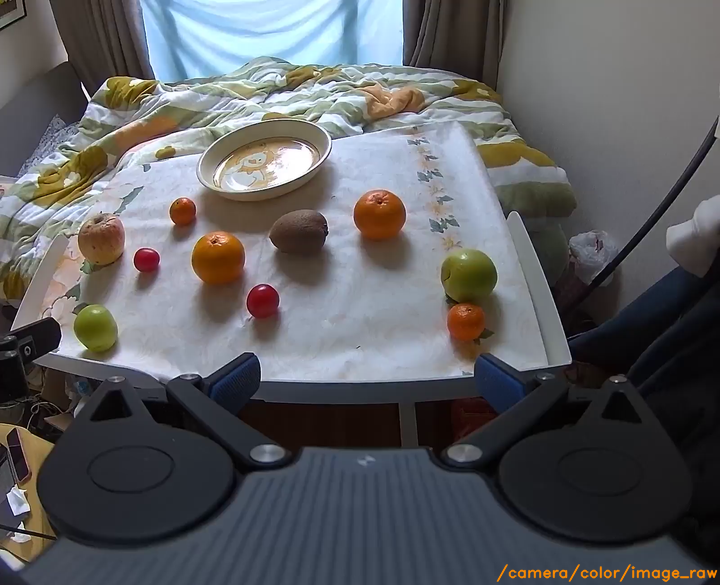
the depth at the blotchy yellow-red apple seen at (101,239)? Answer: 316mm from the camera.
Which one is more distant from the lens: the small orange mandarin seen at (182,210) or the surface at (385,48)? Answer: It's the surface at (385,48).
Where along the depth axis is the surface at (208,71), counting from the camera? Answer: I'd estimate 1341mm.
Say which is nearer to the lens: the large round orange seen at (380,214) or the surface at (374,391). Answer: Going with the surface at (374,391).
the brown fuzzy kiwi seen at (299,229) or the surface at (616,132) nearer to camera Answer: That would be the brown fuzzy kiwi seen at (299,229).
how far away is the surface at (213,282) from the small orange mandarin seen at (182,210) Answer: Close to 130mm.
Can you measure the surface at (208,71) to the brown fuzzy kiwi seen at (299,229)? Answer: My estimate is 1594mm.
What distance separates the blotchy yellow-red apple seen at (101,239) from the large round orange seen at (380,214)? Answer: Around 339mm, point to point.
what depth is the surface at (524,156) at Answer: The surface at (524,156) sits about 624mm away.
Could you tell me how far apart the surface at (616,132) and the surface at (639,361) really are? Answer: They're about 614mm apart.
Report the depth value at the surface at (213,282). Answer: Around 317mm.
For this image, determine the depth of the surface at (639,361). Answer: Its depth is about 319mm.
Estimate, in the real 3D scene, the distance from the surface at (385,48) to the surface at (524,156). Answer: approx 1157mm
